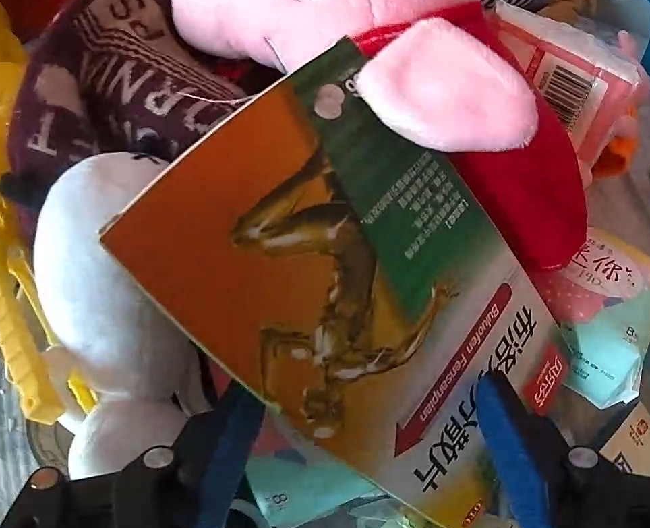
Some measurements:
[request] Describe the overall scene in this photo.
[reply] A gripper with two fingers reaches into a cluttered pile of items. In the middle lies a tilted orange, green and white box with Chinese and English text and a golden figure on it. Around it are plush toys, a dark patterned fabric item, a yellow plastic object and several colourful packages.
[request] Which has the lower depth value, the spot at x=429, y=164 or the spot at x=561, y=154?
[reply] The spot at x=429, y=164
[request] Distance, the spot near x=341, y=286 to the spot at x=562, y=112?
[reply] About 13.9 centimetres
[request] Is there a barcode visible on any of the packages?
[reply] Yes, there is a barcode on the package near the upper right.
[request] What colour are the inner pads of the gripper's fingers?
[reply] Blue
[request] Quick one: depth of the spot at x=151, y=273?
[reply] About 6.9 centimetres
